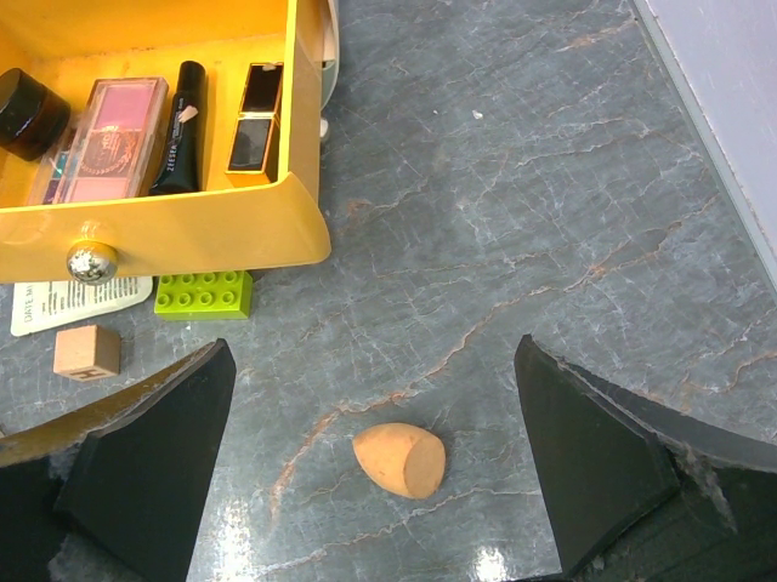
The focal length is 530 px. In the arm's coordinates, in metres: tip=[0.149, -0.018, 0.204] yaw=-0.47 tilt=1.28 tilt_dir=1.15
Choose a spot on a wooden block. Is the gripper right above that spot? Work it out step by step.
Wooden block: pixel (88, 352)
Going straight down, the gripper lands at: (415, 429)
Gap right in the image: about -0.219 m
Gap up in the image: about 0.053 m
Image right, in the arm's axes = (cos(yaw), sin(yaw)) = (cos(-0.47), sin(-0.47)) = (0.892, -0.453)
Image up, in the arm's axes = (-sin(yaw), cos(yaw)) = (0.453, 0.892)
Move = gap right * image right + gap up * image up = -0.219 * (0.892, -0.453) + 0.053 * (0.453, 0.892) = (-0.171, 0.146) m
Goal = tip + move = (0.149, -0.018) + (-0.171, 0.146) = (-0.022, 0.128) m
Distance to move = sqrt((-0.171)^2 + 0.146^2) = 0.225 m
Lined up (within 0.02 m)? 0.225 >= 0.02, so no
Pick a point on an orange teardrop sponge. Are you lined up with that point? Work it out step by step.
Orange teardrop sponge: pixel (402, 458)
Going straight down, the gripper lands at: (415, 429)
Gap right in the image: about -0.007 m
Gap up in the image: about -0.017 m
Image right, in the arm's axes = (cos(yaw), sin(yaw)) = (cos(-0.47), sin(-0.47)) = (0.892, -0.453)
Image up, in the arm's axes = (-sin(yaw), cos(yaw)) = (0.453, 0.892)
Move = gap right * image right + gap up * image up = -0.007 * (0.892, -0.453) + (-0.017) * (0.453, 0.892) = (-0.014, -0.012) m
Goal = tip + move = (0.149, -0.018) + (-0.014, -0.012) = (0.135, -0.030) m
Distance to move = sqrt((-0.014)^2 + (-0.012)^2) = 0.018 m
Lined up (within 0.02 m)? 0.018 < 0.02, so yes
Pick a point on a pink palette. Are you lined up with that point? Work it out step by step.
Pink palette: pixel (109, 138)
Going straight down, the gripper lands at: (415, 429)
Gap right in the image: about -0.166 m
Gap up in the image: about 0.154 m
Image right, in the arm's axes = (cos(yaw), sin(yaw)) = (cos(-0.47), sin(-0.47)) = (0.892, -0.453)
Image up, in the arm's axes = (-sin(yaw), cos(yaw)) = (0.453, 0.892)
Move = gap right * image right + gap up * image up = -0.166 * (0.892, -0.453) + 0.154 * (0.453, 0.892) = (-0.078, 0.213) m
Goal = tip + move = (0.149, -0.018) + (-0.078, 0.213) = (0.071, 0.195) m
Distance to move = sqrt((-0.078)^2 + 0.213^2) = 0.227 m
Lined up (within 0.02 m)? 0.227 >= 0.02, so no
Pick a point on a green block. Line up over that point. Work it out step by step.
Green block: pixel (205, 295)
Going straight down, the gripper lands at: (415, 429)
Gap right in the image: about -0.145 m
Gap up in the image: about 0.095 m
Image right, in the arm's axes = (cos(yaw), sin(yaw)) = (cos(-0.47), sin(-0.47)) = (0.892, -0.453)
Image up, in the arm's axes = (-sin(yaw), cos(yaw)) = (0.453, 0.892)
Move = gap right * image right + gap up * image up = -0.145 * (0.892, -0.453) + 0.095 * (0.453, 0.892) = (-0.086, 0.150) m
Goal = tip + move = (0.149, -0.018) + (-0.086, 0.150) = (0.063, 0.132) m
Distance to move = sqrt((-0.086)^2 + 0.150^2) = 0.173 m
Lined up before the move (within 0.02 m)? 0.173 >= 0.02, so no
